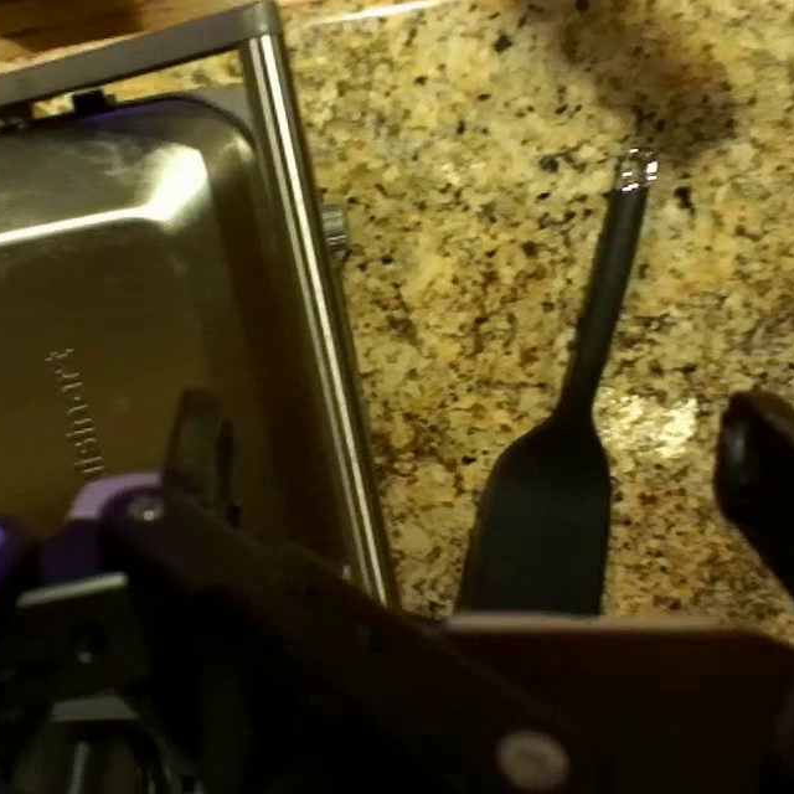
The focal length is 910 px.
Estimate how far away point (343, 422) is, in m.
0.403
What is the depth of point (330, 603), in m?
0.091
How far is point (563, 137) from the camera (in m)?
0.579
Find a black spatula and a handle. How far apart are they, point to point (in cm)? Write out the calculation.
Black spatula: pixel (542, 529), depth ≈ 60.9 cm
Handle: pixel (635, 165), depth ≈ 58.8 cm
Gap in the image plane ≈ 24.5 cm
Depth gap = 60.9 - 58.8 = 2.1 cm
Straight-line distance = sqrt(gap in the image plane^2 + depth gap^2) = sqrt(24.5^2 + 2.1^2) = 24.6 cm
